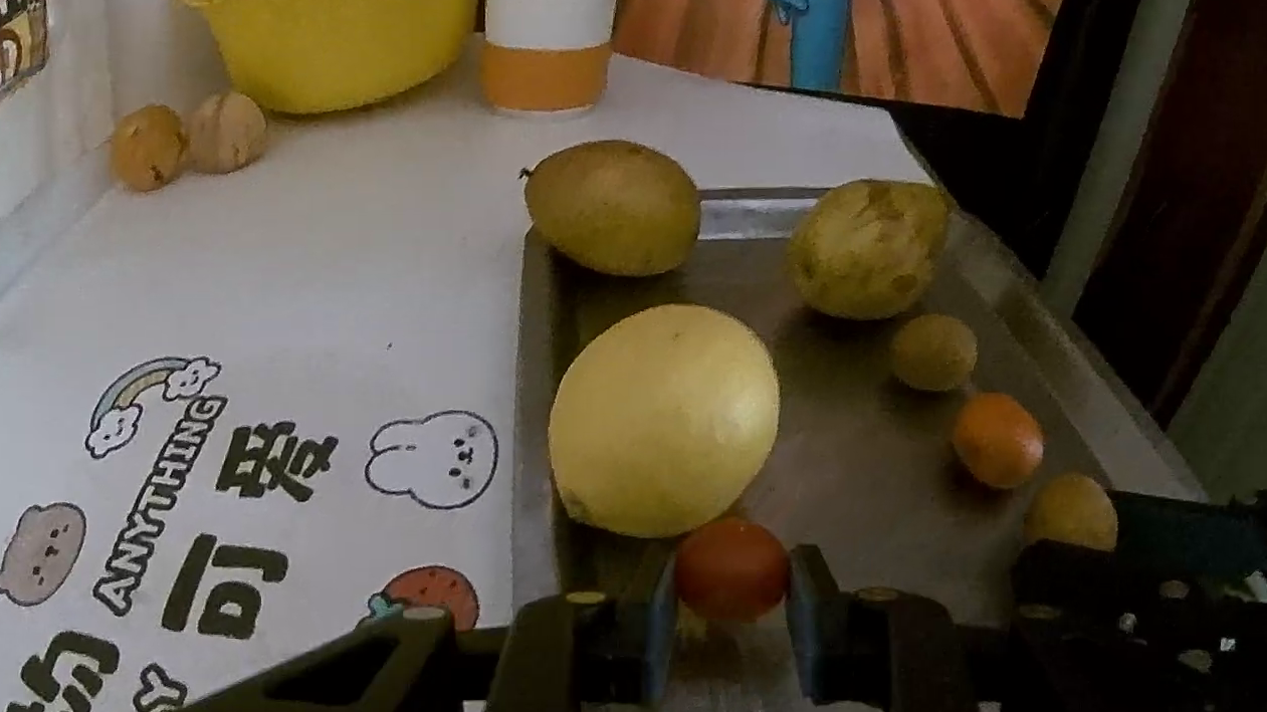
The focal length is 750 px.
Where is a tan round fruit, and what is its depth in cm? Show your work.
Position in the image: (665, 410)
Opposite edges: (549, 421), (777, 421)
Apparent size = 777 - 549 = 228 px
Actual size ≈ 5.6 cm
Depth = focal length × actual size / apparent size = 750 × 5.6 / 228 = 18.4 cm
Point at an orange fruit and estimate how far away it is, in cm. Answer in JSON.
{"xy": [995, 433], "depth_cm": 20.8}
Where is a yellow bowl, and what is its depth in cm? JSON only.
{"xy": [359, 38], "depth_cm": 33.8}
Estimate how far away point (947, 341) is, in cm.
24.2
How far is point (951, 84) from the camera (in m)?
0.875
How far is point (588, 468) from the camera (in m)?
0.170
